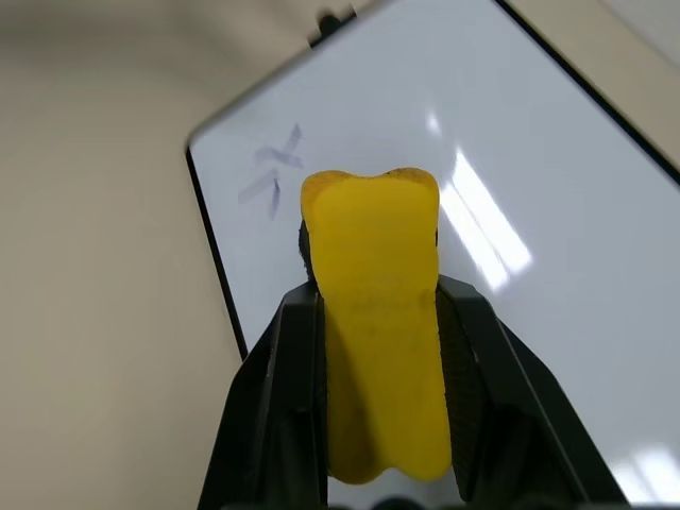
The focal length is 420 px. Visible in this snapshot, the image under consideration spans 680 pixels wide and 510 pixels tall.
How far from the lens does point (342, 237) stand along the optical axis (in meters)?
0.091

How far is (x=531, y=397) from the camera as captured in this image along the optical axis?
6.3 centimetres

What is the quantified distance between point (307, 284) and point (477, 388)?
0.150 ft

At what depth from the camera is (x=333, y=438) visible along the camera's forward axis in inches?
3.33

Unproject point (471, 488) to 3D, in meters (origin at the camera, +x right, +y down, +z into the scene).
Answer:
(0.024, 0.041, 0.074)

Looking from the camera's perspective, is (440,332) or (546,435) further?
(440,332)

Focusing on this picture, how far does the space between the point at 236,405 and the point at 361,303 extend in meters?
0.034

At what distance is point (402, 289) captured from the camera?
8.8 centimetres

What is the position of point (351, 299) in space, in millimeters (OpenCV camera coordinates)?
(3, 9, 88)

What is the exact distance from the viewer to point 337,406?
0.085 metres

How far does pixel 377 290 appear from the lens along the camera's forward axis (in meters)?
0.088

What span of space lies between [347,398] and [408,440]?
1.5cm

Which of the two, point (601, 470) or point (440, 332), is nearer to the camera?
point (601, 470)

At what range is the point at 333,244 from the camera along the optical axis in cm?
9.1

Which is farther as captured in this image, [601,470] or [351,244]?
[351,244]

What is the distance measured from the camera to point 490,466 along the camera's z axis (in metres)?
0.068

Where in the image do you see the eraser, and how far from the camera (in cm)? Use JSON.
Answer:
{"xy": [377, 320], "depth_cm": 8.7}

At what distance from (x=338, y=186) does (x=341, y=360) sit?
38mm
